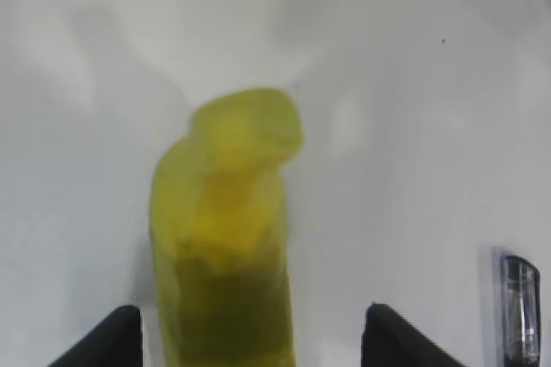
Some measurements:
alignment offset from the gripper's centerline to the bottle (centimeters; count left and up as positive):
1.0, -0.7
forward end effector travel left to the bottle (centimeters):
0.6
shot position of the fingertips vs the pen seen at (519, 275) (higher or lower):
lower
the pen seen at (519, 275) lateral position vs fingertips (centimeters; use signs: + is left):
-9.8
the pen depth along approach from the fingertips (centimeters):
5.4
